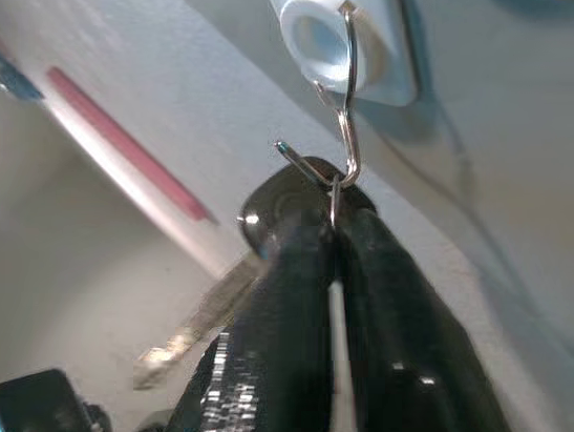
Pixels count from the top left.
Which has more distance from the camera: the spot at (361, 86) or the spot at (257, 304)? spot at (361, 86)
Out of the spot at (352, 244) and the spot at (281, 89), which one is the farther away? spot at (281, 89)
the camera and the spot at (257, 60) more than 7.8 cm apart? yes
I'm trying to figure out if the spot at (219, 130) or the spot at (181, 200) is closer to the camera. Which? spot at (219, 130)
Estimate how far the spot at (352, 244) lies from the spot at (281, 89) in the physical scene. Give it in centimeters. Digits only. 10.4
